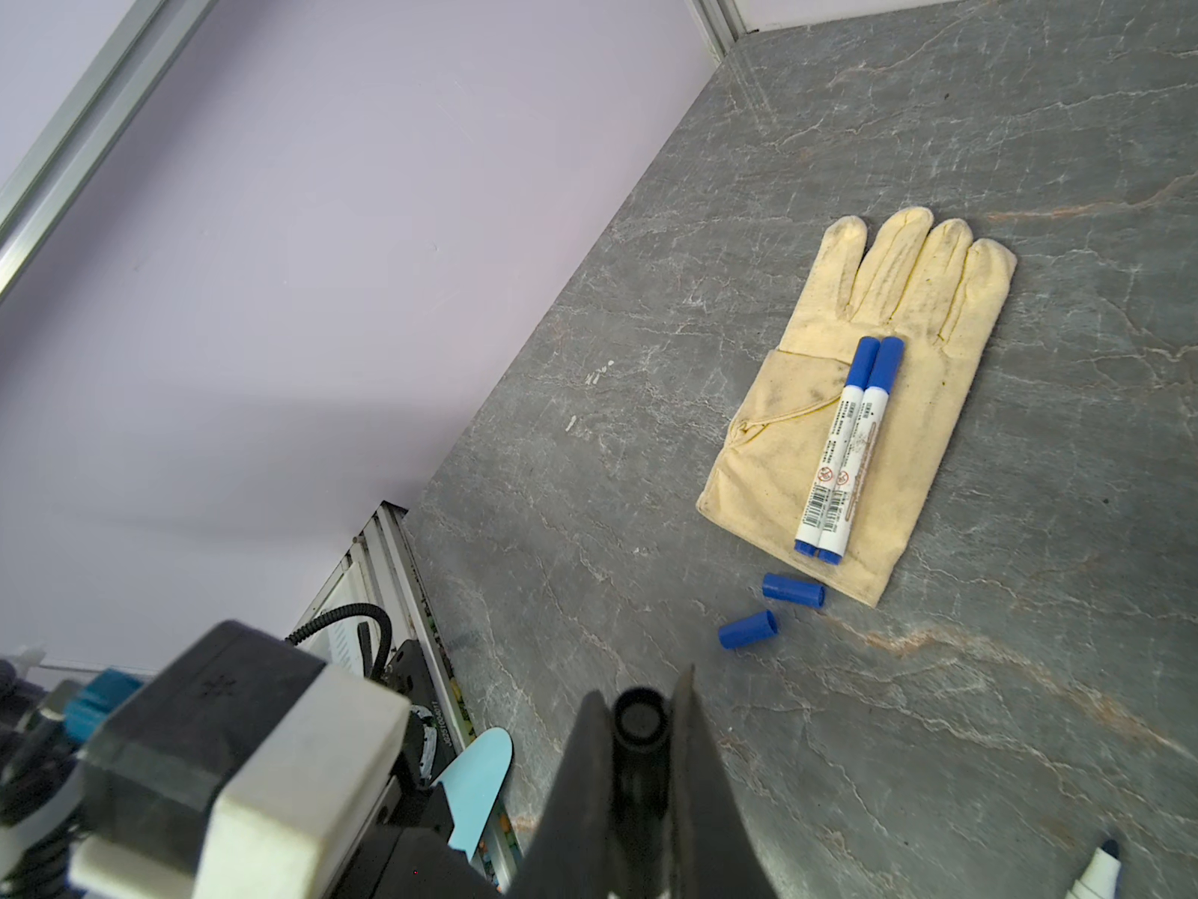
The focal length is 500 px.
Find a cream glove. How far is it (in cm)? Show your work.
Location: (924, 291)
Opposite edges: (781, 559), (948, 220)
Size in the image = √((948 − 781)² + (559 − 220)²) = 378 px
Physical size ≈ 23.4 cm
Distance from the camera = focal length × physical size ÷ size in the image = 500 × 23.4 ÷ 378 = 31.0 cm
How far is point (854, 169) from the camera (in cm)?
41.7
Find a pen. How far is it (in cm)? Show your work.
Location: (834, 454)
Opposite edges: (802, 553), (870, 337)
Size in the image = √((870 − 802)² + (553 − 337)²) = 226 px
Physical size ≈ 13.6 cm
Distance from the camera = focal length × physical size ÷ size in the image = 500 × 13.6 ÷ 226 = 30.1 cm
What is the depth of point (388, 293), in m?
0.56
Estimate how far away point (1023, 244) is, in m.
0.31
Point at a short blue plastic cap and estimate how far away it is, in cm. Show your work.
Location: (755, 628)
Opposite edges: (719, 640), (776, 621)
Size in the image = √((776 − 719)² + (640 − 621)²) = 60 px
Physical size ≈ 3.6 cm
Distance from the camera = focal length × physical size ÷ size in the image = 500 × 3.6 ÷ 60 = 30.0 cm
